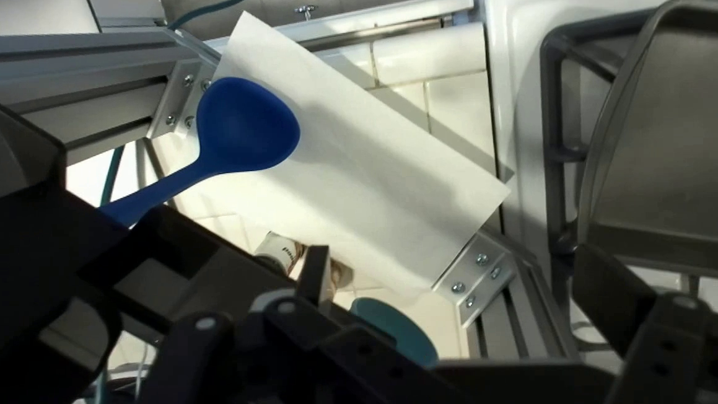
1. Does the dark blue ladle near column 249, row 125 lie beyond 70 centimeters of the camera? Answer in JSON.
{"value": false}
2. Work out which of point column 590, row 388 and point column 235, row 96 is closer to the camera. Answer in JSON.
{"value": "point column 590, row 388"}
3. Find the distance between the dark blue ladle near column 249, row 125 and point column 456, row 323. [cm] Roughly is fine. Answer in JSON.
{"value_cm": 32}
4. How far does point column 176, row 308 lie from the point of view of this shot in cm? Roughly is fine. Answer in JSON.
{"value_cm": 23}
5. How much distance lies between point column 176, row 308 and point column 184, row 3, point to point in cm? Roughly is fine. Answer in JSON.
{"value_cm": 140}
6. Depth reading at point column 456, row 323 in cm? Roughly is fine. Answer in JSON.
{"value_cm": 53}
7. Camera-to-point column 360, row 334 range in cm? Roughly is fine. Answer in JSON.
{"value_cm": 10}
